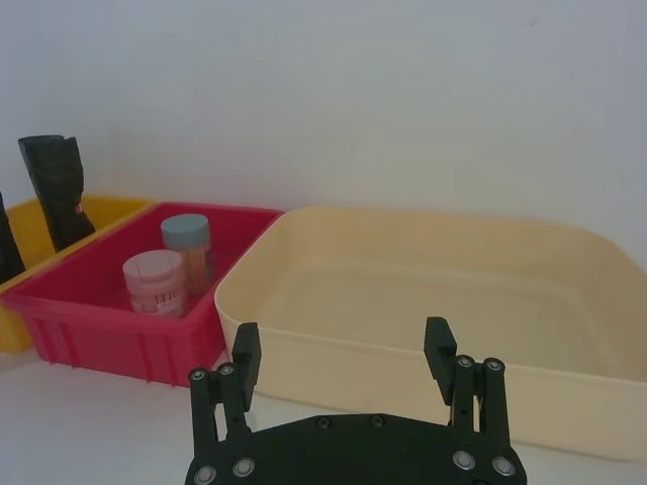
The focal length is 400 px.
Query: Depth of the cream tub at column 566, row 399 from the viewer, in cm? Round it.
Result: 26
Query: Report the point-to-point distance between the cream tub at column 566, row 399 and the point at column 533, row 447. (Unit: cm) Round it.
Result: 6
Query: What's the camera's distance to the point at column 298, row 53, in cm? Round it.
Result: 44
